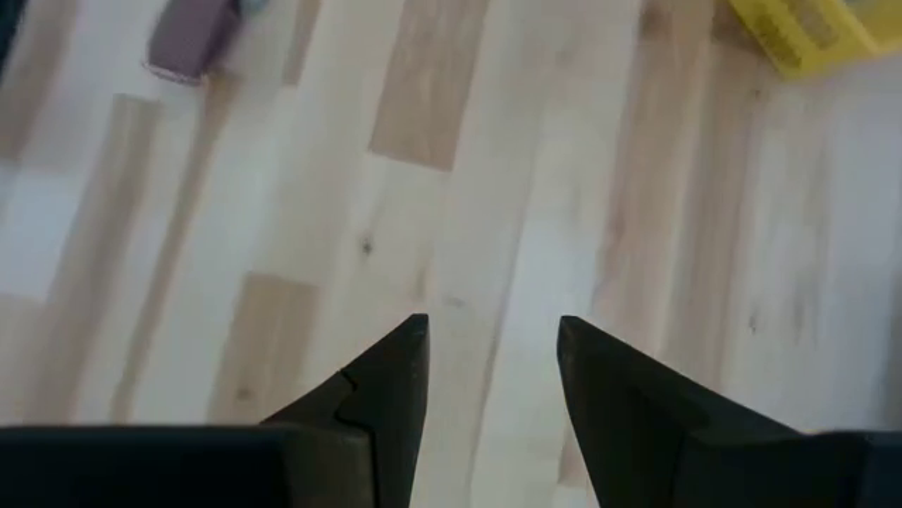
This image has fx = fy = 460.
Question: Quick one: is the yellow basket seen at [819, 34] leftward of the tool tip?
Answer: No.

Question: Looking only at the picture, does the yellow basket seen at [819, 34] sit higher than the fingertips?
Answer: Yes.

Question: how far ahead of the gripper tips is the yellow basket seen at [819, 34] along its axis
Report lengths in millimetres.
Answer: Around 165 mm.

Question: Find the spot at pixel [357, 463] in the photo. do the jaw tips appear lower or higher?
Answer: Higher.

